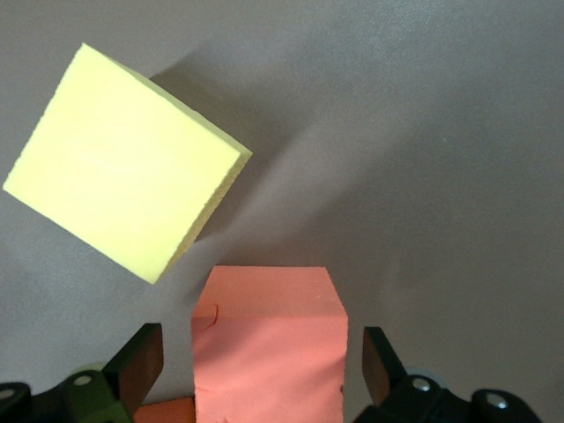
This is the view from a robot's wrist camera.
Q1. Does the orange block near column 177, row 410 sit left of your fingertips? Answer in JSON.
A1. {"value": true}

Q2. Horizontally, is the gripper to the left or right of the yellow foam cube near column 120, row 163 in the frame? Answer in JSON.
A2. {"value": "right"}

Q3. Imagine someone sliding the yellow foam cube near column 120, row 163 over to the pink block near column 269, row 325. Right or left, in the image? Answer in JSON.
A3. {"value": "right"}

